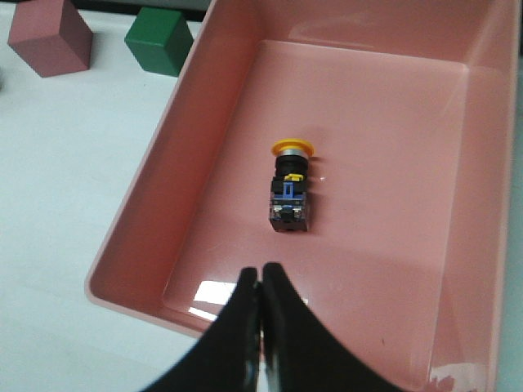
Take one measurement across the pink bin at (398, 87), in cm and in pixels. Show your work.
Physical span ≈ 23.9 cm
Opposite edges: (137, 174), (508, 198)
Span in the image = √((508 - 137)² + (198 - 174)²) = 372 px
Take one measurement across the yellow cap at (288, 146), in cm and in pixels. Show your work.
Physical span ≈ 3.6 cm
Opposite edges: (272, 146), (313, 147)
Span in the image = √((313 - 272)² + (147 - 146)²) = 41 px
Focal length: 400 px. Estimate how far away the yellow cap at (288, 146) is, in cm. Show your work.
Distance = focal length · physical span / span in the image = 400 · 3.6 / 41 = 35.1 cm
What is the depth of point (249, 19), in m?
0.405
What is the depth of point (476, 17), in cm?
35.0
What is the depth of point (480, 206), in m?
0.279
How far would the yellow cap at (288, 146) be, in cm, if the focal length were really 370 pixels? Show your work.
Distance = focal length · physical span / span in the image = 370 · 3.6 / 41 = 32.5 cm
